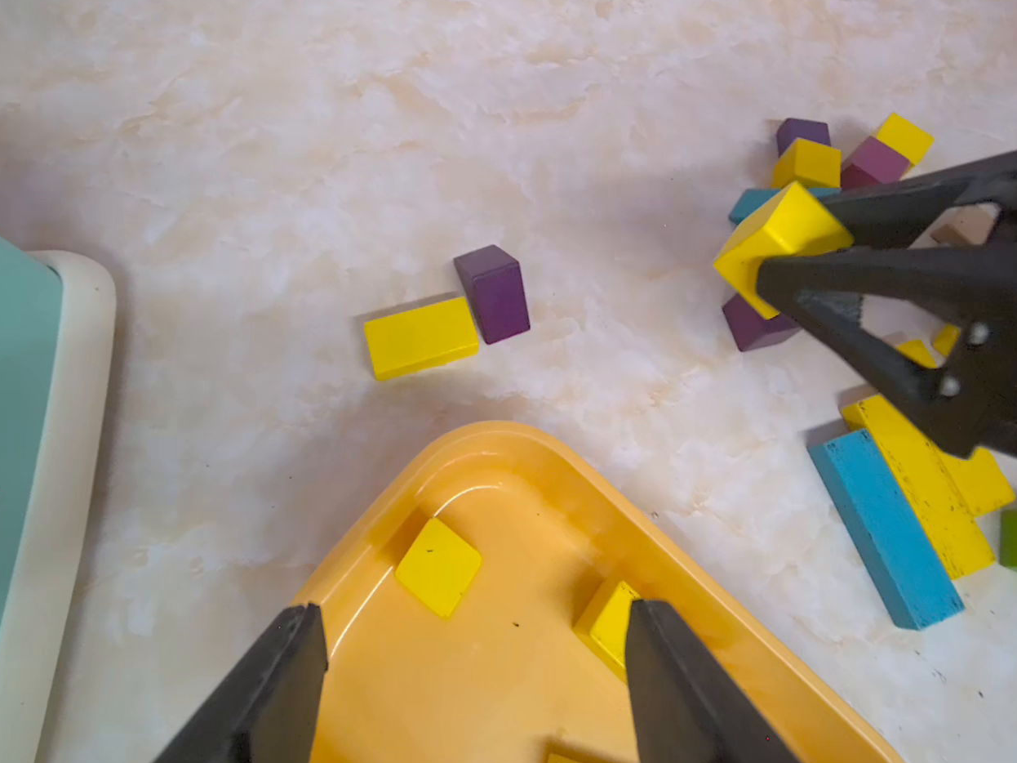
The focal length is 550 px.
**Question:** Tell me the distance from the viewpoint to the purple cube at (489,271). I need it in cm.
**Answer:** 30.6

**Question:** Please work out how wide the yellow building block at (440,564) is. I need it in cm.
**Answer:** 3.0

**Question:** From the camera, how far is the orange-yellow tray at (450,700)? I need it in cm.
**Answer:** 25.2

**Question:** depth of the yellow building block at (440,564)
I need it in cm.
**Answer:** 24.6

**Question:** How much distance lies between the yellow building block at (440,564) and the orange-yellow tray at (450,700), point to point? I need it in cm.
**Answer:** 6.2

